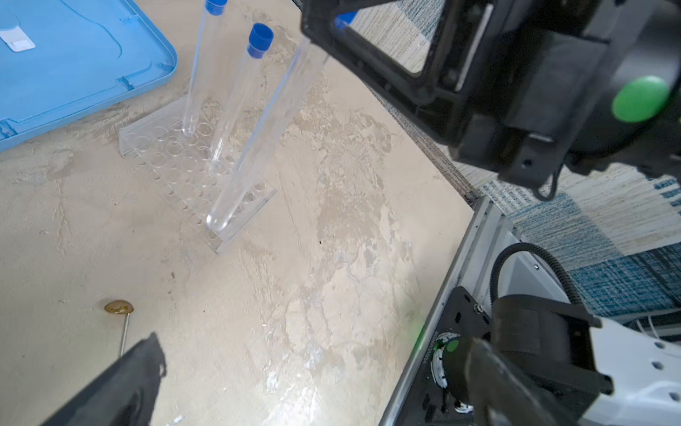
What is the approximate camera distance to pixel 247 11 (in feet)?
1.48

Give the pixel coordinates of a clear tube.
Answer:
[267, 123]

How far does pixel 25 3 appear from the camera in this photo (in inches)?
10.70

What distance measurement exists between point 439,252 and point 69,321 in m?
0.41

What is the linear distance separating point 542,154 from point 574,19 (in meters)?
0.04

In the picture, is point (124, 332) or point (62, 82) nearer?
point (124, 332)

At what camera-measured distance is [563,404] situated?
263mm

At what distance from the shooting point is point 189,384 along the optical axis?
0.821 ft

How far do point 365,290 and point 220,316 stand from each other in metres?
0.16

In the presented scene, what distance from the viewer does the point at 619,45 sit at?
89mm

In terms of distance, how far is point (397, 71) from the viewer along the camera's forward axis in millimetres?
133

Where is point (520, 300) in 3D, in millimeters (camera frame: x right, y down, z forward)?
(158, 71, 303)

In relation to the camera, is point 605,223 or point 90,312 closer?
point 90,312

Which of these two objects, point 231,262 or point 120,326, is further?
point 231,262

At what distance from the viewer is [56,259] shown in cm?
22.9

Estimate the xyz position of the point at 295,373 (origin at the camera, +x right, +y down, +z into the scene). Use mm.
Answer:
(-43, 135, 298)

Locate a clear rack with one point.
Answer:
(195,162)

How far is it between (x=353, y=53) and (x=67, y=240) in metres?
0.26

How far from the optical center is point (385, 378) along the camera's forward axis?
34.6cm
